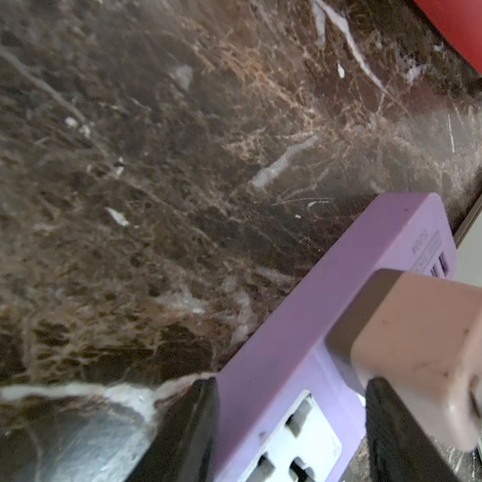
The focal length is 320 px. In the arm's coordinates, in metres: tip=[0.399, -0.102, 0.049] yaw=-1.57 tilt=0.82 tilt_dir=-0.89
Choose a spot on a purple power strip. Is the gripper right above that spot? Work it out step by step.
Purple power strip: pixel (281, 375)
Where the gripper would land: (254, 374)
Offset right in the picture ~ 0.007 m
Offset up in the picture ~ 0.000 m
Picture right, in the arm's axes = (cos(yaw), sin(yaw)) = (cos(-1.57), sin(-1.57)) = (0.001, -1.000)
Picture up, in the arm's axes = (-sin(yaw), cos(yaw)) = (1.000, 0.001)
Move = offset right * picture right + offset up * picture up = 0.007 * (0.001, -1.000) + 0.000 * (1.000, 0.001) = (0.000, -0.007) m
New position = tip + move = (0.399, -0.102) + (0.000, -0.007) = (0.399, -0.109) m
Length of the move = sqrt(0.000**2 + (-0.007)**2) = 0.007 m
Lined up (within 0.02 m)? 0.007 < 0.02, so yes
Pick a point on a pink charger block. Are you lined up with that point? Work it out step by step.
Pink charger block: pixel (430, 340)
Where the gripper would land: (254, 374)
Offset right in the picture ~ 0.031 m
Offset up in the picture ~ 0.016 m
Picture right, in the arm's axes = (cos(yaw), sin(yaw)) = (cos(-1.57), sin(-1.57)) = (0.001, -1.000)
Picture up, in the arm's axes = (-sin(yaw), cos(yaw)) = (1.000, 0.001)
Move = offset right * picture right + offset up * picture up = 0.031 * (0.001, -1.000) + 0.016 * (1.000, 0.001) = (0.016, -0.031) m
New position = tip + move = (0.399, -0.102) + (0.016, -0.031) = (0.415, -0.133) m
Length of the move = sqrt(0.016**2 + (-0.031)**2) = 0.035 m
Lined up (within 0.02 m)? 0.035 >= 0.02, so no
